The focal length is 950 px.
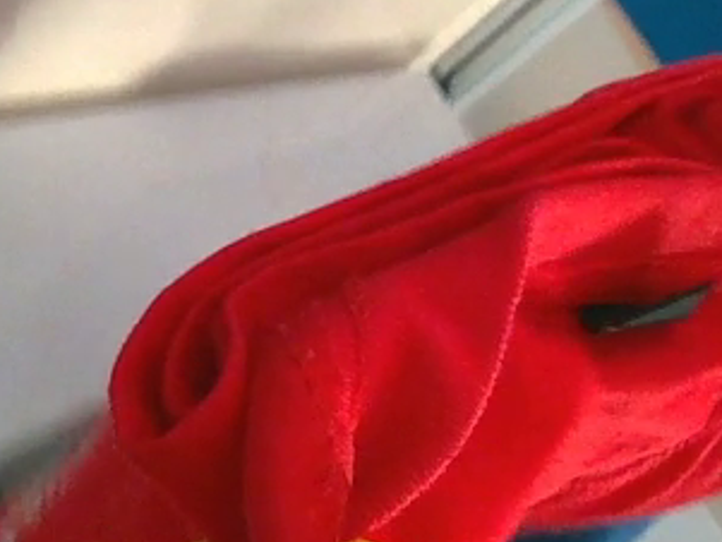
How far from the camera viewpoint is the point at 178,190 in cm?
51.1

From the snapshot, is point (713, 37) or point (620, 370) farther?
point (713, 37)

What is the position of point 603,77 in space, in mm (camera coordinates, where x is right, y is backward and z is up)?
(190, -763, 153)

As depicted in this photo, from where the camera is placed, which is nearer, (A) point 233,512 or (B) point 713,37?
(A) point 233,512

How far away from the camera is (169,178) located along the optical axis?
0.512m

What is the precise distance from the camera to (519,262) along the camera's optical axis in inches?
4.33

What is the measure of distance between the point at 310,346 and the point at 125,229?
0.403m

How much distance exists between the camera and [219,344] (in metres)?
0.093

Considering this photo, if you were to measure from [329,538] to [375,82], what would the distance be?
644 mm

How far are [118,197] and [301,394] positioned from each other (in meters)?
0.419

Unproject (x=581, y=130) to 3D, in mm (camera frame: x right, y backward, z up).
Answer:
(31, -138, 20)

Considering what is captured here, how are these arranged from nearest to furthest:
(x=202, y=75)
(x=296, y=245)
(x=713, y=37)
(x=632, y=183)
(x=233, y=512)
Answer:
(x=233, y=512) → (x=296, y=245) → (x=632, y=183) → (x=202, y=75) → (x=713, y=37)

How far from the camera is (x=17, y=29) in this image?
0.406 meters

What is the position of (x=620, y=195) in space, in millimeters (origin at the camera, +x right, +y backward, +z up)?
(35, -131, 10)

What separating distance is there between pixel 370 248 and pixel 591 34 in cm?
70.0

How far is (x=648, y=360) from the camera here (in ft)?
0.450

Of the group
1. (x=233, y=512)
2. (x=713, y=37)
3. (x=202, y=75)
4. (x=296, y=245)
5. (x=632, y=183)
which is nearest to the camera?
(x=233, y=512)

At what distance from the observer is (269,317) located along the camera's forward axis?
97mm

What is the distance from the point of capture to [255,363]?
0.286ft

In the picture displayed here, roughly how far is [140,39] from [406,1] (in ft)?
0.738

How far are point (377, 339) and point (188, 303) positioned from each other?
0.82 inches

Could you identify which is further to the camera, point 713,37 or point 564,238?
point 713,37

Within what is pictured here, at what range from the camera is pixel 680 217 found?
0.452 ft
